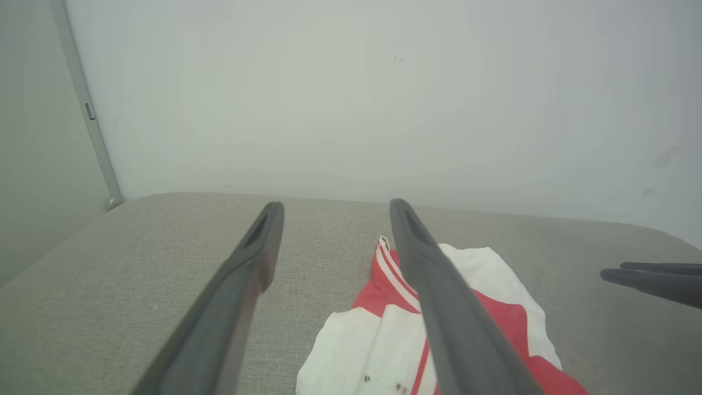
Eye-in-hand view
pixel (208, 248) z-depth (inches)	13.3
pixel (132, 185) z-depth (inches)	26.0
pixel (113, 151) z-depth (inches)	24.3
pixel (627, 229) z-depth (inches)	19.6
